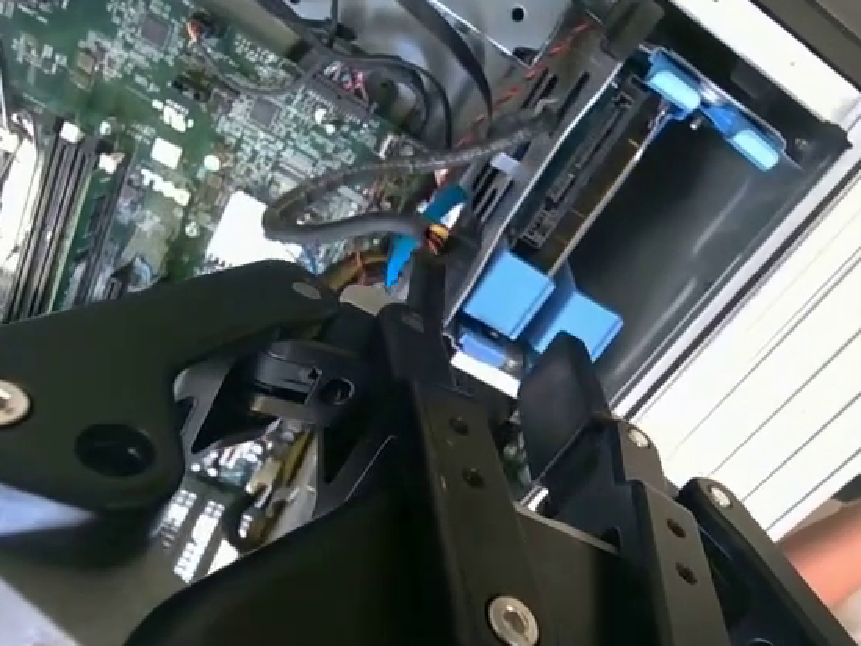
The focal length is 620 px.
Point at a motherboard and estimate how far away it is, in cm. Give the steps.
Position in the image: (102, 68)
Edge pixels: (35, 149), (398, 149)
Size in pixels = 398 - 35 = 363 px
True size ≈ 18.9 cm
Depth = focal length * true size / size in pixels = 620 * 18.9 / 363 = 32.3 cm
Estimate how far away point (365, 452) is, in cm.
10.3
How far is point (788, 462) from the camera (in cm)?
44.9
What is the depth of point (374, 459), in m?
0.099
